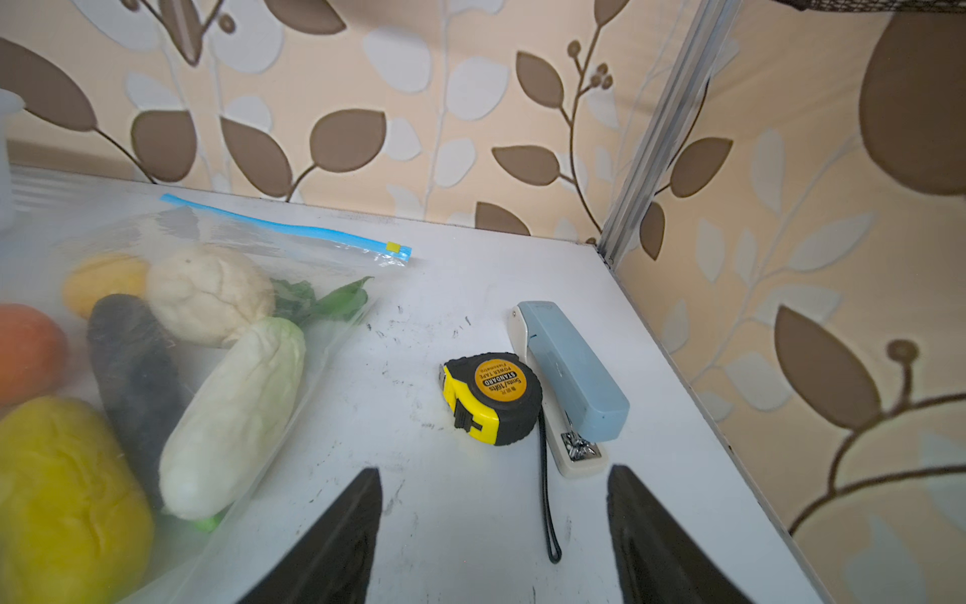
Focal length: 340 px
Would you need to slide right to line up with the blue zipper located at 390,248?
No
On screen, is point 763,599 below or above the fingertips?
Below
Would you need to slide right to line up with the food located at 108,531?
No
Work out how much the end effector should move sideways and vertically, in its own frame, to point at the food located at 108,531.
Left: 17.0 cm; down: 6.8 cm
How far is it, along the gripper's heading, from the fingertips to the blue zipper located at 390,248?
28.5 cm
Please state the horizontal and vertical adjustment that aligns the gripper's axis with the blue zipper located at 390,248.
Left: 10.8 cm; down: 3.6 cm
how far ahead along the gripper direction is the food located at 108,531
3.0 cm
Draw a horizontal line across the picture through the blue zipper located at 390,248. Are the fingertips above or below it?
Below
